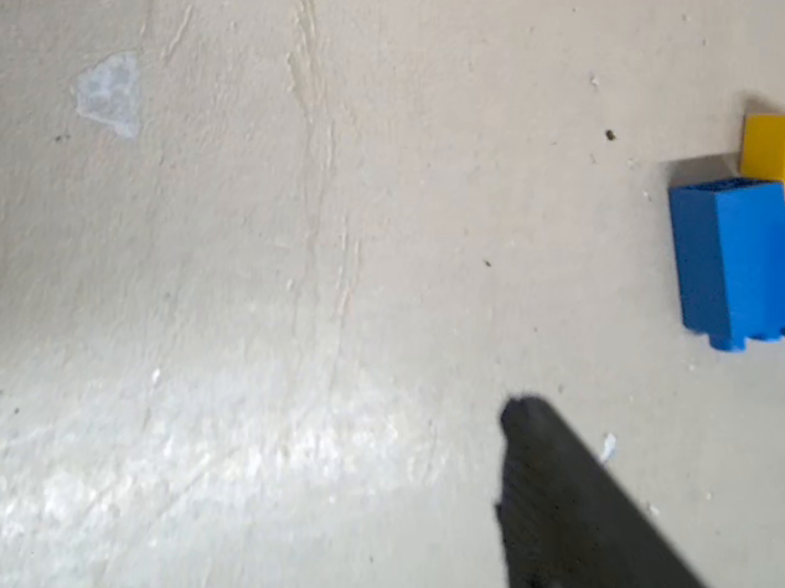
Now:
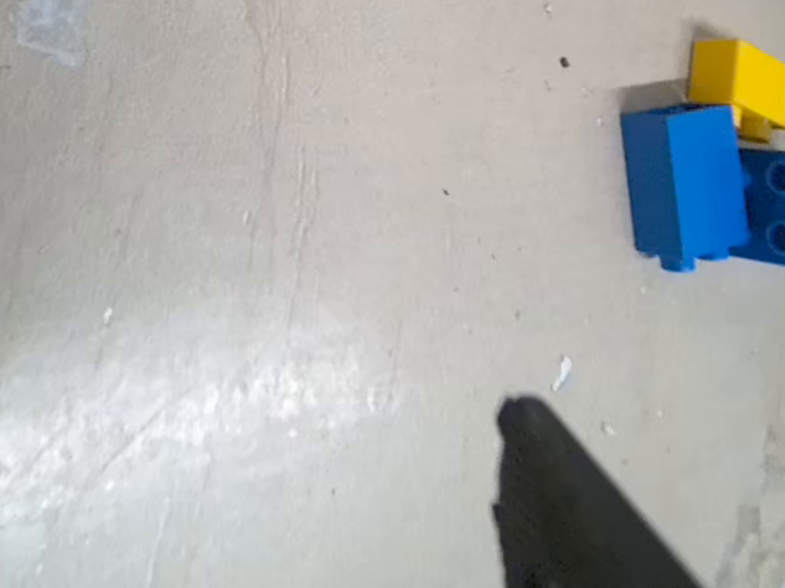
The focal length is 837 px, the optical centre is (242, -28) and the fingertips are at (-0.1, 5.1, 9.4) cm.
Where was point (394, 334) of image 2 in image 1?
[435, 403]
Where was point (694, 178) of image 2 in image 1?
[743, 255]
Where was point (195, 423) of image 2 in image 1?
[237, 485]
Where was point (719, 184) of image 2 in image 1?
[771, 262]
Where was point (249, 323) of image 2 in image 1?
[292, 387]
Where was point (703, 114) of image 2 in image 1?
[754, 191]
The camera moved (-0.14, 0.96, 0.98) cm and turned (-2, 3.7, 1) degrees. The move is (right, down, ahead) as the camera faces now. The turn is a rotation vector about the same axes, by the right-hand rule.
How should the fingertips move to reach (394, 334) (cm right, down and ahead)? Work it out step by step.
Match in image 1: (435, 403)
Lens distortion: small, but non-square pixels can throw off triangulation
Depth ~ 20.7 cm
Right of the camera ~ 3.8 cm
Down from the camera ~ 8.4 cm
Offset = (right, down, depth) - fingertips = (3.8, 8.4, 20.7) - (-0.1, 5.1, 9.4) = (3.9, 3.3, 11.3) cm
Is that point where the fingertips would close? no
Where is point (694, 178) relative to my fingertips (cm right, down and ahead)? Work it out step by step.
Match in image 1: (743, 255)
Lens distortion: small, but non-square pixels can throw off triangulation
Depth ~ 24.2 cm
Right of the camera ~ 13.1 cm
Down from the camera ~ 5.6 cm
Offset = (right, down, depth) - fingertips = (13.1, 5.6, 24.2) - (-0.1, 5.1, 9.4) = (13.2, 0.5, 14.8) cm
Is that point where the fingertips would close? no
